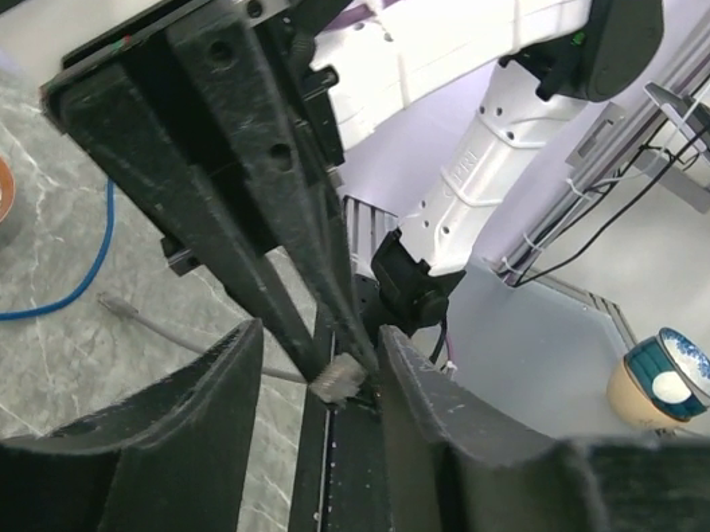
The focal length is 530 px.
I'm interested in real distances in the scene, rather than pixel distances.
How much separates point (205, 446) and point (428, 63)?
0.273 meters

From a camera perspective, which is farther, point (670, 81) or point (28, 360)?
point (670, 81)

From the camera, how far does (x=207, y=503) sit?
88mm

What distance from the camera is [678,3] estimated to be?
0.677m

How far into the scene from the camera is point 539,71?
0.383 m

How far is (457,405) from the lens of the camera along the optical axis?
8.9cm

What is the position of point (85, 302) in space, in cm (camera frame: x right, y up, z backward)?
(-24.9, -3.4, -47.6)

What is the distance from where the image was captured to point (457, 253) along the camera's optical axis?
493mm

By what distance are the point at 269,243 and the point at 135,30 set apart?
2.86 inches

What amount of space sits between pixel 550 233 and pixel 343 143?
615mm

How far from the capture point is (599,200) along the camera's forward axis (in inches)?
31.24

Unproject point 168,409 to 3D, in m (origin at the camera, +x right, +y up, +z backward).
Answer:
(-0.030, -0.023, -0.084)

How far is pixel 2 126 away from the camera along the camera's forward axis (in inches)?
23.31

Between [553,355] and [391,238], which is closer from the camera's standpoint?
[391,238]

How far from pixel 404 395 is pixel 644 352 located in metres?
0.721

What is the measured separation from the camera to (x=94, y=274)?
1.647ft

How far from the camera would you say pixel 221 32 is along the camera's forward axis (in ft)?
0.459

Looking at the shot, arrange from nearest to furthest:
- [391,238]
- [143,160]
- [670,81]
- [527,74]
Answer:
1. [143,160]
2. [527,74]
3. [391,238]
4. [670,81]

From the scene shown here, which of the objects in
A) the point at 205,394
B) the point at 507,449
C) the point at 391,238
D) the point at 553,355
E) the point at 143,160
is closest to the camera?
the point at 507,449

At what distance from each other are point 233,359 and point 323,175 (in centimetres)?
10.7

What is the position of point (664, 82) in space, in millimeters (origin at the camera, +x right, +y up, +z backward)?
(410, 243, -705)

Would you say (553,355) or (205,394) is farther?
(553,355)

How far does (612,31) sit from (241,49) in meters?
0.285
